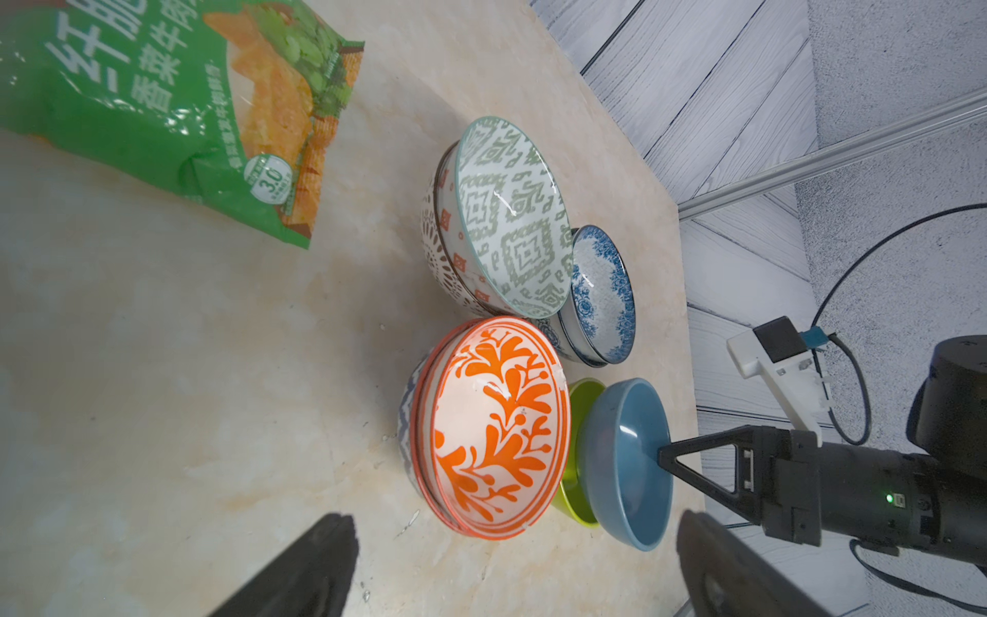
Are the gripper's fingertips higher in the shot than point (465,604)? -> Yes
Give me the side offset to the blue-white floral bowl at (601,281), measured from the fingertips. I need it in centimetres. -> Right 9.7 cm
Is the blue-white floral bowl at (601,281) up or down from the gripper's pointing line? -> Down
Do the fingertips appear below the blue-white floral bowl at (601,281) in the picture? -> Yes
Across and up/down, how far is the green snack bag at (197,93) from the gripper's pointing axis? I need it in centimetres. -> Left 11.9 cm, up 10.3 cm
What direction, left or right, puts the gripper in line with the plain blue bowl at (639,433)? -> Right
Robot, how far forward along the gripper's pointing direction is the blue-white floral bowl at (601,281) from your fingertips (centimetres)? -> 25.9 cm
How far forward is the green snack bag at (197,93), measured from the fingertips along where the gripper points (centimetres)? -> 9.6 cm
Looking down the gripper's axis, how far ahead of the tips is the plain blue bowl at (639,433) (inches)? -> 6.5 in
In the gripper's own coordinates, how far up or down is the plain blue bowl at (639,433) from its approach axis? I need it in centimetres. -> Down 12.6 cm
